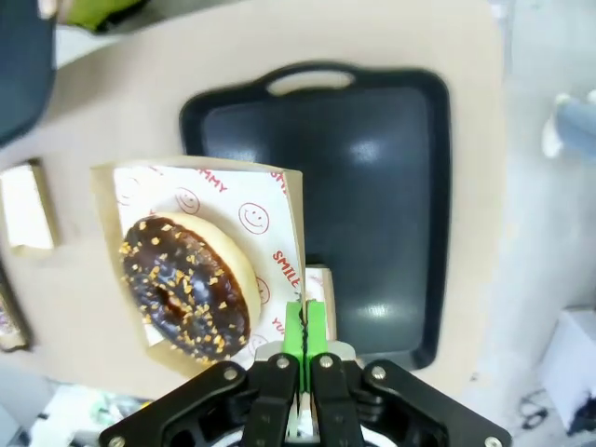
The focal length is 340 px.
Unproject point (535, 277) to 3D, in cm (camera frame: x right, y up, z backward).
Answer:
(110.4, -21.6, -130.3)

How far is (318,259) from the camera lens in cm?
40.5

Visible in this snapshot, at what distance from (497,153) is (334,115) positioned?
0.649ft

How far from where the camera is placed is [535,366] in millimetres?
1526

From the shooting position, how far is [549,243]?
4.043ft

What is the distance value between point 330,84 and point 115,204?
0.248 m

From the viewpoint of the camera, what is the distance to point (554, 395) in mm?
1315

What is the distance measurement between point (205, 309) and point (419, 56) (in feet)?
1.071

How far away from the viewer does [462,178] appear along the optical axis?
36.0cm

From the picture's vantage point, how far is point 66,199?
414 millimetres

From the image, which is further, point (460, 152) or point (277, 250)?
point (460, 152)

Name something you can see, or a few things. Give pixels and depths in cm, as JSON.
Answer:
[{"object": "cardboard box", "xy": [247, 199], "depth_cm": 15.1}]

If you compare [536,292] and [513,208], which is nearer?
[513,208]

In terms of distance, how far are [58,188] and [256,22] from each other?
361mm

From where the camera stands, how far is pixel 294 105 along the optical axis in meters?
0.344

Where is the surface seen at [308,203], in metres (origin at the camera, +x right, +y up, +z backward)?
(0.011, 0.031, -0.382)

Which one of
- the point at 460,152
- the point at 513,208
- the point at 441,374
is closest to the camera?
the point at 460,152

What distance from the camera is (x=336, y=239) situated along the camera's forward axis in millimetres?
395
